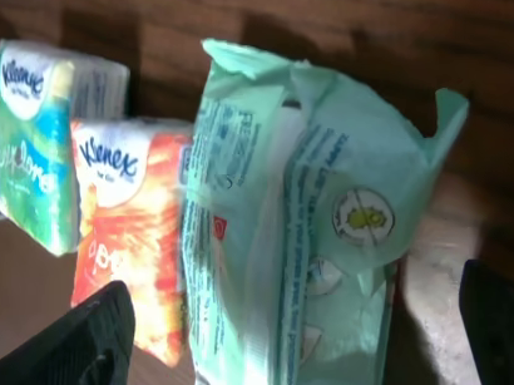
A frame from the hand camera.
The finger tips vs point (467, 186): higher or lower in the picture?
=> lower
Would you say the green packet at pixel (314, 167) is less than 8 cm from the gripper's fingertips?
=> yes
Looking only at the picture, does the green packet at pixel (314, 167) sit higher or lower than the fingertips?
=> higher
